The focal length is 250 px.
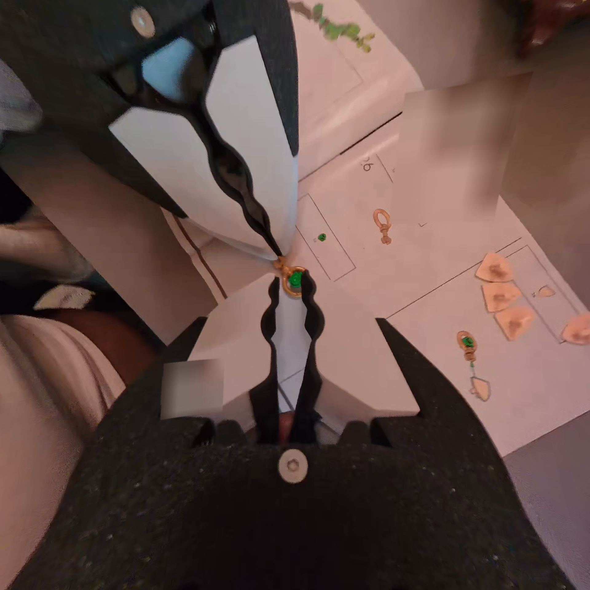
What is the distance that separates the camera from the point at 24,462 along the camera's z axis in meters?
0.13

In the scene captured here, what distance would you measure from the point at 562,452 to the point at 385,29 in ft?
0.87

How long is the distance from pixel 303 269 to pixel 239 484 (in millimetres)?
119

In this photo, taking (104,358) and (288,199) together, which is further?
(104,358)

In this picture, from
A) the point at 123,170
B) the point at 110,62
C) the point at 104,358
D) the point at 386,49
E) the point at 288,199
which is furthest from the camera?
the point at 104,358

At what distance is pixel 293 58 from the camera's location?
0.09 metres

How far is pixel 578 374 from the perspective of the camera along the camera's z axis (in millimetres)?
135

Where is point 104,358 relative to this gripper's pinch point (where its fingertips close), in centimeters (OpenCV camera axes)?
(-14.4, 5.9, 4.5)

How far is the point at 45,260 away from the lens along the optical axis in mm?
199

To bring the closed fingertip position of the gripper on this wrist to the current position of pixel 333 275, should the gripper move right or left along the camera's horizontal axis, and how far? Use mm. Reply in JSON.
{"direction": "right", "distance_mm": 26}

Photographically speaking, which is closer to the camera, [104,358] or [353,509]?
[353,509]

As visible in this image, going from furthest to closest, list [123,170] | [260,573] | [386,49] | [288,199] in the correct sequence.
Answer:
[386,49] → [288,199] → [123,170] → [260,573]

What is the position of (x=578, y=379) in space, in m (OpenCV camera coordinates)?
(0.154, 0.046, 0.135)

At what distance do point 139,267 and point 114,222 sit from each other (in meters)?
0.04

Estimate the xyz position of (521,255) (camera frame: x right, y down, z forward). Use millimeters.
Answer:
(129, -23, 140)

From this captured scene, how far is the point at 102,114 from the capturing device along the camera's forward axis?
89 mm

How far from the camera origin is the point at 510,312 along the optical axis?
14.0 cm

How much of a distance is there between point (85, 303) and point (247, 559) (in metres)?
0.28

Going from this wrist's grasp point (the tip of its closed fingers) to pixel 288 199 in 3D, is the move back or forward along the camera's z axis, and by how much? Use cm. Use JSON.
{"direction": "back", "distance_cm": 1.9}

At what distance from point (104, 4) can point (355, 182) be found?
0.12 meters

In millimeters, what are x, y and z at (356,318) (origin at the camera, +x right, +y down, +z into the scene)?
(23, 9, 94)

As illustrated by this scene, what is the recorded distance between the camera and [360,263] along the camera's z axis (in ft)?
0.50

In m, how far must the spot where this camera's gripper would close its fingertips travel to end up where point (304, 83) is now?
0.13

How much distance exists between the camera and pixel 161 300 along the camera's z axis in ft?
0.55

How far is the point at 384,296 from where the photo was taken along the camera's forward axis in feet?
0.49

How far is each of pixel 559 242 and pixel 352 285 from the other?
4.56 inches
